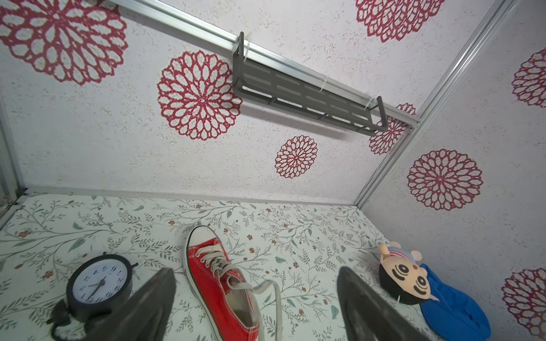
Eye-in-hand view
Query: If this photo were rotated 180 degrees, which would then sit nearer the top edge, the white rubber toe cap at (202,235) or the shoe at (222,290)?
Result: The shoe.
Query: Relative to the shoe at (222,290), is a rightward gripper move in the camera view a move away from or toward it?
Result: Away from.
